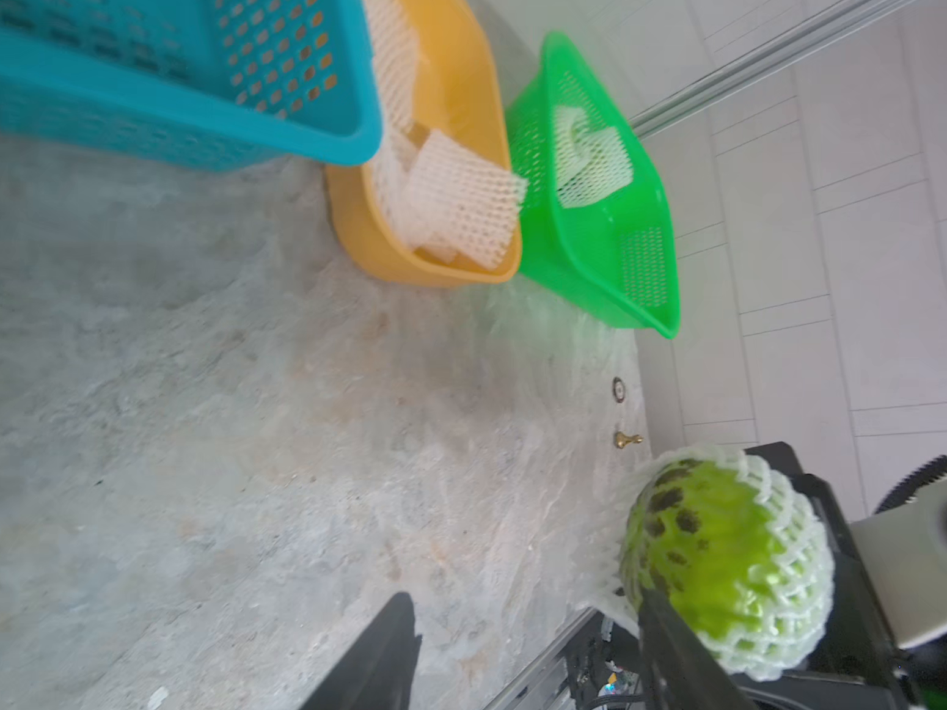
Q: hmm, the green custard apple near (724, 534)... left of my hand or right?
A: The green custard apple near (724, 534)? right.
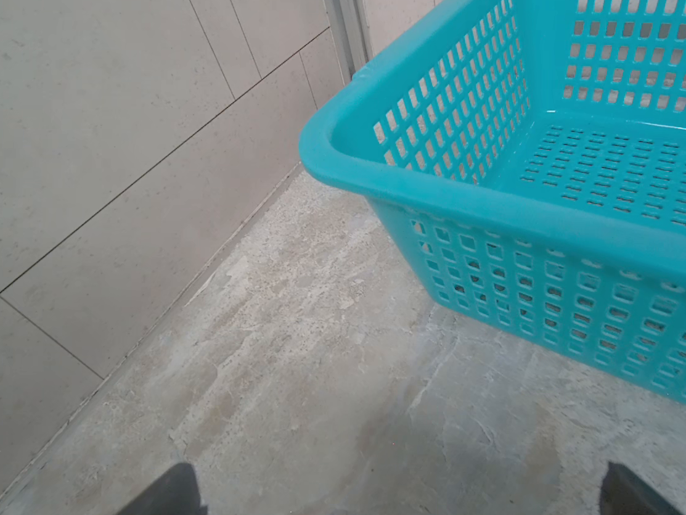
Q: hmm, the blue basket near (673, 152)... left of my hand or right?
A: The blue basket near (673, 152)? right.
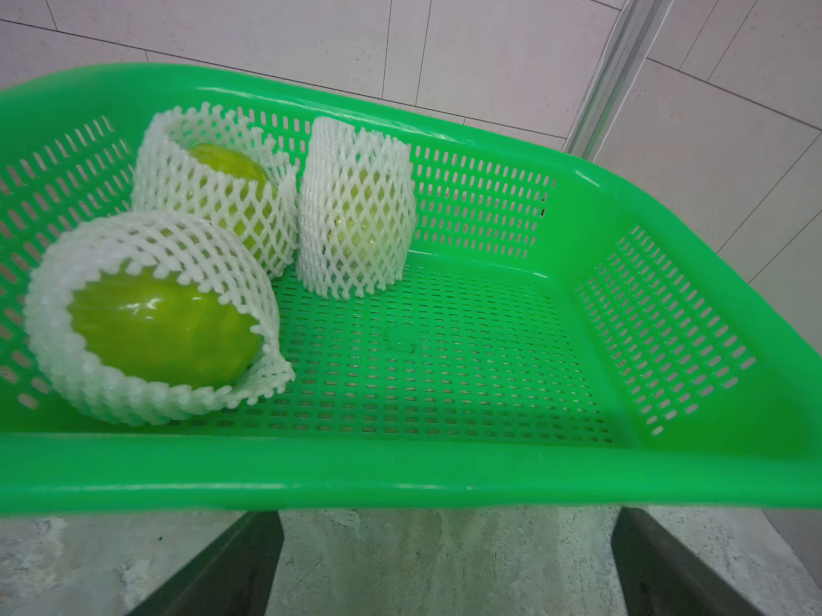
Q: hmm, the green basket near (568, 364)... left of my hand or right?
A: The green basket near (568, 364)? right.
